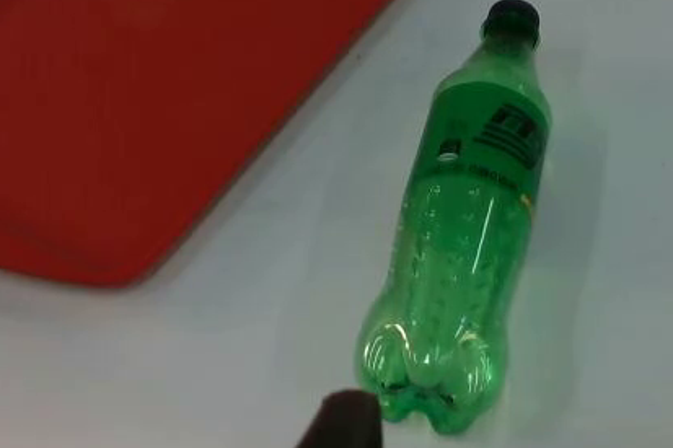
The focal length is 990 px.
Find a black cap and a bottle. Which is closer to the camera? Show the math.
Black cap: at (512, 18), depth ~ 53.1 cm
Bottle: at (432, 341), depth ~ 40.1 cm
Compare the depths: 40.1 < 53.1
Answer: bottle
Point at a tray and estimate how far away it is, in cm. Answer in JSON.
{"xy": [113, 51], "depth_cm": 58.3}
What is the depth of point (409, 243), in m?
0.434
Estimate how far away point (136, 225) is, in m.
0.498
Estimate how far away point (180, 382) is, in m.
0.445
